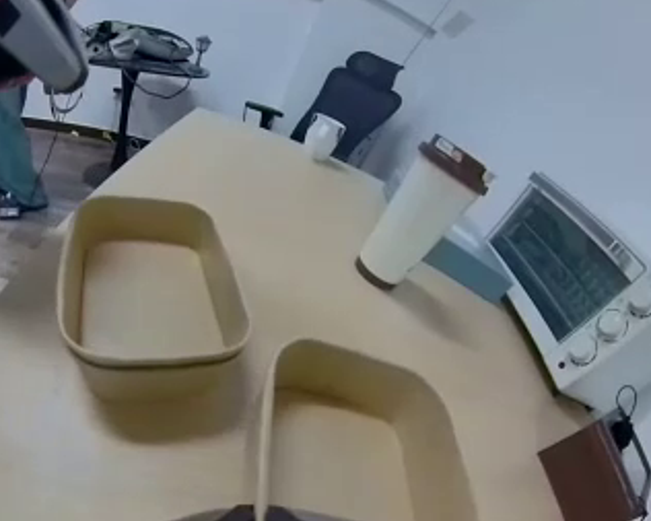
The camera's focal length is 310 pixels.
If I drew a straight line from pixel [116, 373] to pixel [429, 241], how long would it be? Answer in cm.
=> 35.5
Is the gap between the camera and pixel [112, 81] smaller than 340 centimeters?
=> yes
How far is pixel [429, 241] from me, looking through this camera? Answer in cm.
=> 38.6
